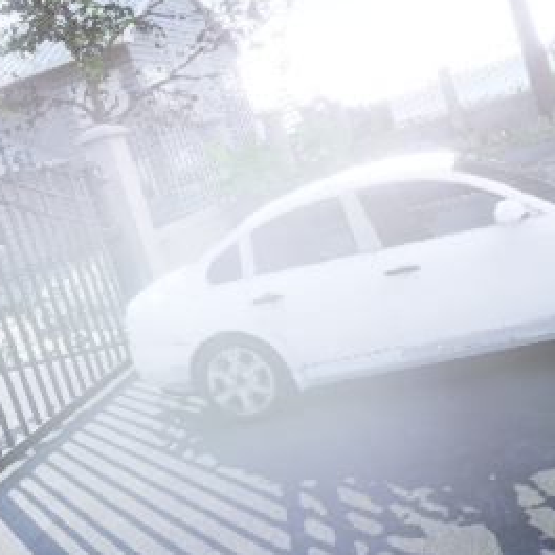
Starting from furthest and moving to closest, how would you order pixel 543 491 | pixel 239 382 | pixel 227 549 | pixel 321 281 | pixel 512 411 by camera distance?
pixel 239 382 > pixel 321 281 > pixel 512 411 > pixel 227 549 > pixel 543 491

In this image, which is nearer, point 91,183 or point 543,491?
point 543,491

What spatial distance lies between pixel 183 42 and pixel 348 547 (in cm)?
2422

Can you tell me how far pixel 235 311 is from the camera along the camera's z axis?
15.2ft

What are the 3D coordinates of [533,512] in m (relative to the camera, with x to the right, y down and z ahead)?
(1.10, 0.98, 2.99)

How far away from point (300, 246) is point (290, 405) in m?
1.56

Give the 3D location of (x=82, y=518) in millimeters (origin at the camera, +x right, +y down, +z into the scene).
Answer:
(-1169, 1422, 4336)

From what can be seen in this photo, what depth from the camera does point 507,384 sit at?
13.8 feet

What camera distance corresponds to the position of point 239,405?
16.1ft

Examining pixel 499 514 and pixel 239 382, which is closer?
pixel 499 514

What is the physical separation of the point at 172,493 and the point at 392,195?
2905 mm

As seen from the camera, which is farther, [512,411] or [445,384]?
[445,384]

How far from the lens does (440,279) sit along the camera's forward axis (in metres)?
4.18

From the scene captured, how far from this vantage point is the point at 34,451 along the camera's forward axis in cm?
581

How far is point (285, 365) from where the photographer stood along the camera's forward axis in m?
4.73

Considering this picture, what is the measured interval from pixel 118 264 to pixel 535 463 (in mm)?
5137

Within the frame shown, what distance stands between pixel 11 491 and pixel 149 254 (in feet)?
10.5

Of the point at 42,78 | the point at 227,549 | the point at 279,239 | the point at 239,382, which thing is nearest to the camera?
the point at 227,549

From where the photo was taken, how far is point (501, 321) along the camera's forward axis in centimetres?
417

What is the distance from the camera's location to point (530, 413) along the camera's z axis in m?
3.77

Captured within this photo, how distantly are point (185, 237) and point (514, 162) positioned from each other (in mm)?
8221

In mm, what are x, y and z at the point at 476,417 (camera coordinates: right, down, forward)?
(1148, 777, 3924)

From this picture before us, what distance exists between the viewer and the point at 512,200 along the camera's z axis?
13.3 feet
